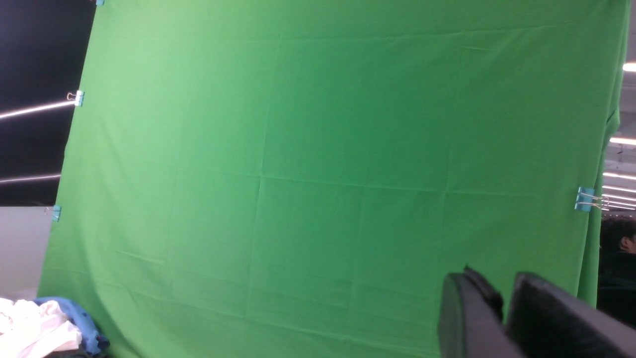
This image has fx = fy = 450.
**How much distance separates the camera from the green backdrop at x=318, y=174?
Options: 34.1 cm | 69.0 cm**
69.0 cm

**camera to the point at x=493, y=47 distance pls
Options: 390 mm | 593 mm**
593 mm

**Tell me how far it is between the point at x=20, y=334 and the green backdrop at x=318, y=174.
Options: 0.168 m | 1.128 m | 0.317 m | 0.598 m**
0.598 m

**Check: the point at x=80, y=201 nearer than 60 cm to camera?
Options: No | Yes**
No

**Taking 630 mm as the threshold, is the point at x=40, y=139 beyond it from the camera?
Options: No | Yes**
Yes

